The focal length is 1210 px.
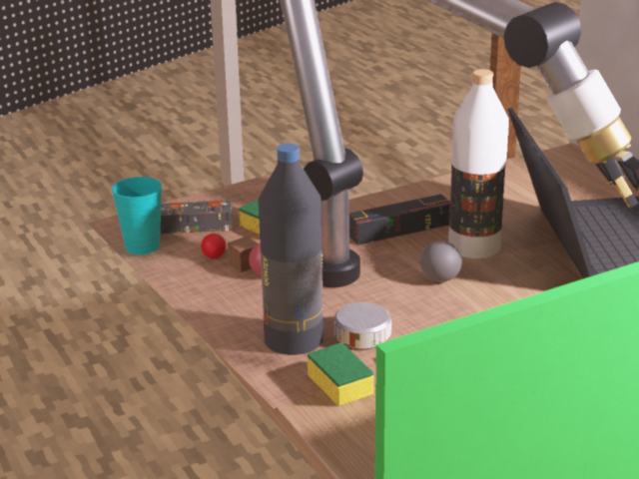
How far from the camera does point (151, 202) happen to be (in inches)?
79.00

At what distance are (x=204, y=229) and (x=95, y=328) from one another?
4.373 ft

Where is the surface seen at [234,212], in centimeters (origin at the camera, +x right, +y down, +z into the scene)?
(-15.4, -5.0, 219.2)

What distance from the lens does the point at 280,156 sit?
1.661 m

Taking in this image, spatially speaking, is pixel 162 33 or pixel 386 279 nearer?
pixel 386 279

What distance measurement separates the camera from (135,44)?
5143mm

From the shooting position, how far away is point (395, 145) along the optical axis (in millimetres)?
4455

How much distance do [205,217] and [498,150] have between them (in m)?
0.525

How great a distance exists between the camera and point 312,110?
6.042 feet

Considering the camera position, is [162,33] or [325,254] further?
[162,33]

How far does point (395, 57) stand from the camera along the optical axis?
208.98 inches

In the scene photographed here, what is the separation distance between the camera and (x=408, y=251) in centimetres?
204.8

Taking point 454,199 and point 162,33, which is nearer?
point 454,199

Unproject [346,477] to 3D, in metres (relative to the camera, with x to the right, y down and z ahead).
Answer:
(0.035, 0.299, 1.525)

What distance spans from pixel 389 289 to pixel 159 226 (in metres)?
0.414

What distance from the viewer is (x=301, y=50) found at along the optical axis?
1813 millimetres

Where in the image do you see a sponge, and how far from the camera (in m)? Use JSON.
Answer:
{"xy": [340, 373], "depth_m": 1.662}

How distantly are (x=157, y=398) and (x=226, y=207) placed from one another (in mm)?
1067
